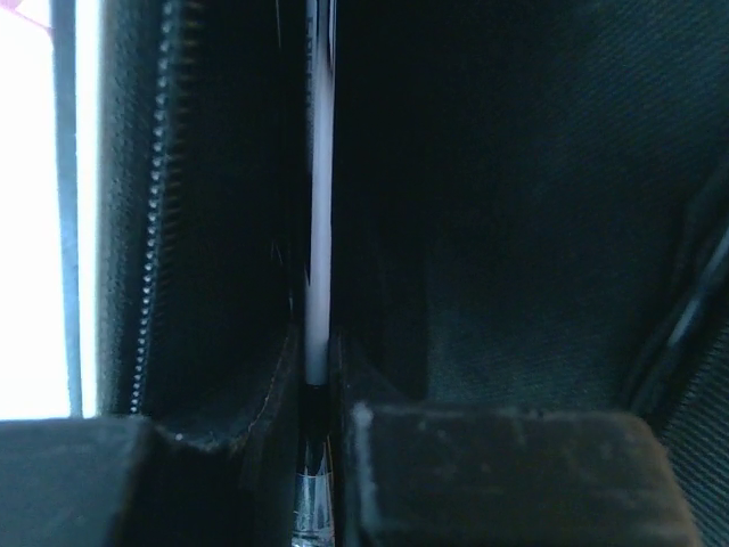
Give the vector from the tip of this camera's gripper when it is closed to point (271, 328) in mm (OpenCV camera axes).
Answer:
(-11, -2, -17)

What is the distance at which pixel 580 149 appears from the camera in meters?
0.12

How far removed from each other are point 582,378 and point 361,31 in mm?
116

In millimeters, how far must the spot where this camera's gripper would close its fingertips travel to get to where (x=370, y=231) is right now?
38

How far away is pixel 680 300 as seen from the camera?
0.10 m

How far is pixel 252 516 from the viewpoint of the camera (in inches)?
2.40

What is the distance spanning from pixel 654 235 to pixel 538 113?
39mm

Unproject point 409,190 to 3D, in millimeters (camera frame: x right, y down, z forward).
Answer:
(14, -25, 152)

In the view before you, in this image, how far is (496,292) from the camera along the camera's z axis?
14.4 centimetres

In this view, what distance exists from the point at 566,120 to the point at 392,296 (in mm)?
77

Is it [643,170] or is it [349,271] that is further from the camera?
[349,271]

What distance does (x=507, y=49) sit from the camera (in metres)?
0.12

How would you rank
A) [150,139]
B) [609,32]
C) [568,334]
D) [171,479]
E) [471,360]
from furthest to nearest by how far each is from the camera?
1. [471,360]
2. [568,334]
3. [609,32]
4. [150,139]
5. [171,479]

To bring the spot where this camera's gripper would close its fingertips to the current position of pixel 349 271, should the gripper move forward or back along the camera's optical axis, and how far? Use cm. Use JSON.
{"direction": "forward", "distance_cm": 1.8}

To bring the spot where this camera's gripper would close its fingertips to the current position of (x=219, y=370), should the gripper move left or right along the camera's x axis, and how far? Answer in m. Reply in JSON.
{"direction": "left", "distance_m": 0.019}

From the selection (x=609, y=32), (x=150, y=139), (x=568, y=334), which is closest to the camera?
(x=150, y=139)

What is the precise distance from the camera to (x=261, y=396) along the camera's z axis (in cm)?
8.5

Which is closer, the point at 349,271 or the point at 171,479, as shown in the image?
the point at 171,479

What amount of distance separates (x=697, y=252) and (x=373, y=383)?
0.224 feet

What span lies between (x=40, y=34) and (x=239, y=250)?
0.30 meters

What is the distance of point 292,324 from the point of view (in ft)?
0.43

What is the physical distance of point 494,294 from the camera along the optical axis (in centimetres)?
14.5

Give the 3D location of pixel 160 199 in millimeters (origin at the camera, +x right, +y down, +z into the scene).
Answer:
(-37, -13, 87)

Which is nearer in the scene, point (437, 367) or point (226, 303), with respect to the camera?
point (226, 303)

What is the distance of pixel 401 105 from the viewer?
0.473ft

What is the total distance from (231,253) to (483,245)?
0.236ft

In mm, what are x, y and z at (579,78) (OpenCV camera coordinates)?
(48, -44, 111)
